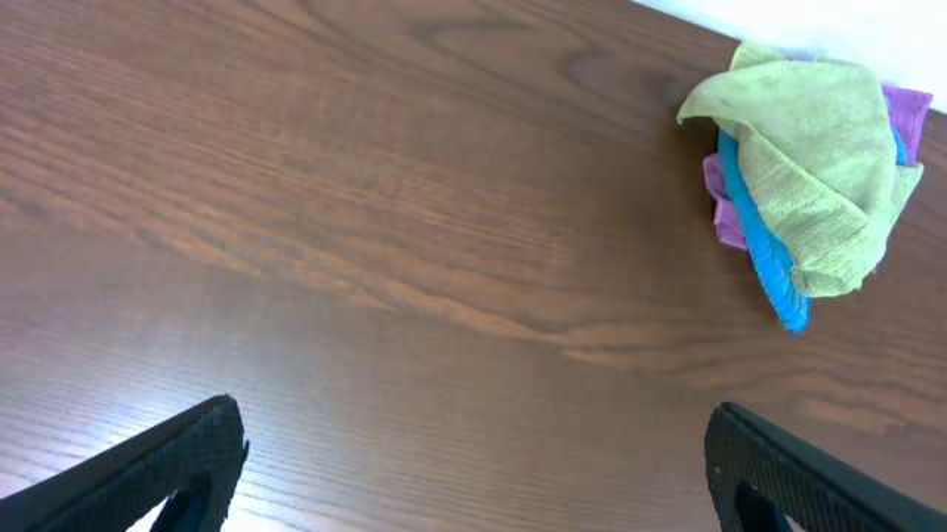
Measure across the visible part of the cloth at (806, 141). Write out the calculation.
Actual size ≈ 23.5 cm
Endpoints: (740, 46), (884, 252)
Size in pixels = √((884 - 740)² + (252 - 46)²) = 251 px
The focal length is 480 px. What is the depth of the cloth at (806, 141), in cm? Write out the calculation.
Depth = focal length × actual size / size in pixels = 480 × 23.5 / 251 = 44.9 cm
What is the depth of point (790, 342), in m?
0.442
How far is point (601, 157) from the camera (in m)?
0.437
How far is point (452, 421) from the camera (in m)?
0.381
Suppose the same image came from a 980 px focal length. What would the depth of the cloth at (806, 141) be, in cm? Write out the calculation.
Depth = focal length × actual size / size in pixels = 980 × 23.5 / 251 = 91.8 cm
